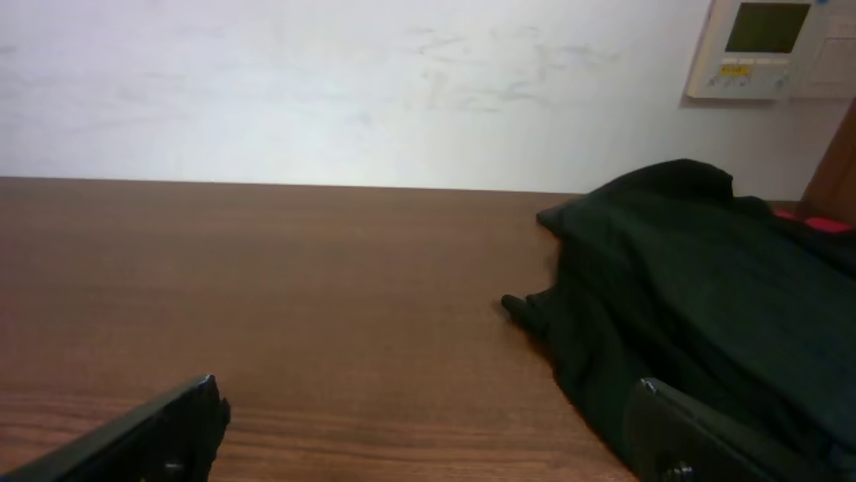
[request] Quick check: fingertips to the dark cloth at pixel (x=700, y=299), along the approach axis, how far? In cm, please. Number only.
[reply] 24.9
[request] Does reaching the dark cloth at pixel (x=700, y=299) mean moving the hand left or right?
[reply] right
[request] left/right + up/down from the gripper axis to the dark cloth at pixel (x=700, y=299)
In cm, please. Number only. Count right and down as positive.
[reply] 23.8, 13.1
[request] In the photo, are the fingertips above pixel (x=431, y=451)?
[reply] yes
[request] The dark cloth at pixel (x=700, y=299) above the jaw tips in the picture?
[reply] yes
